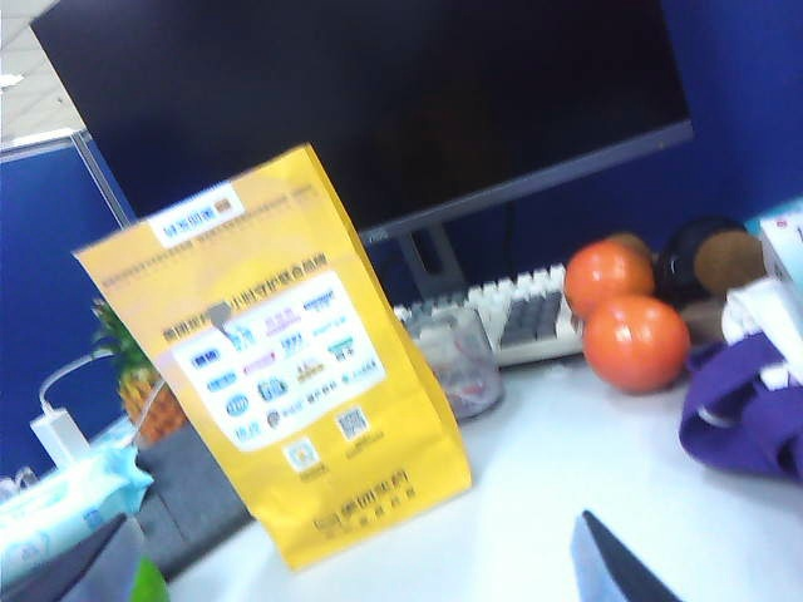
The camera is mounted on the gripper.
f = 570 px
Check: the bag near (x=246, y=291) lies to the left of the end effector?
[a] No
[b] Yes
b
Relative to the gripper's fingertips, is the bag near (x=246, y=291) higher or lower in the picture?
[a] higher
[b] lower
a
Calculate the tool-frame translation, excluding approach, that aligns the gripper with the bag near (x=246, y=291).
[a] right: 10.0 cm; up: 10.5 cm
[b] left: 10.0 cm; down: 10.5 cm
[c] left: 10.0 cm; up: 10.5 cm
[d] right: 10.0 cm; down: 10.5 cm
b
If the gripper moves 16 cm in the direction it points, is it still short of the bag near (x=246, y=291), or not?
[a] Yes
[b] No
a
